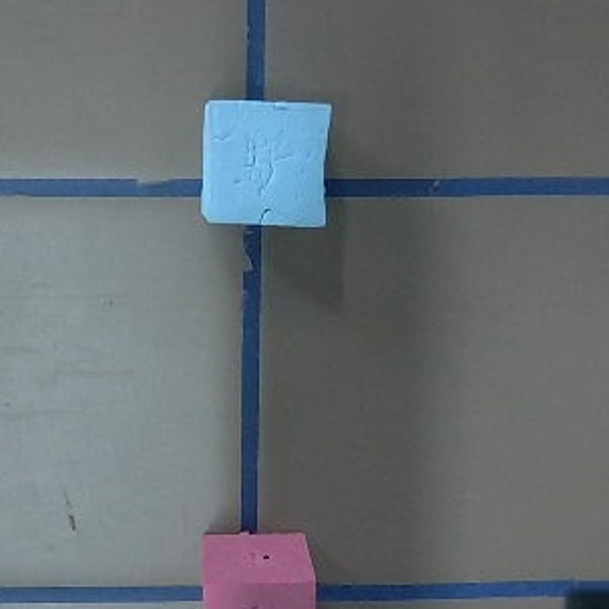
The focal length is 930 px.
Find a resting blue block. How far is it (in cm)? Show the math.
Pixel: (264, 147)
Edges: (264, 223), (268, 102)
Size in the image = sqrt((268 - 264)^2 + (223 - 102)^2) = 121 px
True size ≈ 5.8 cm
Depth = focal length * true size / size in the image = 930 * 5.8 / 121 = 44.6 cm
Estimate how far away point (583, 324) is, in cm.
52.7
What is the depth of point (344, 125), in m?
0.51
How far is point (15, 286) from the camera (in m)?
0.52
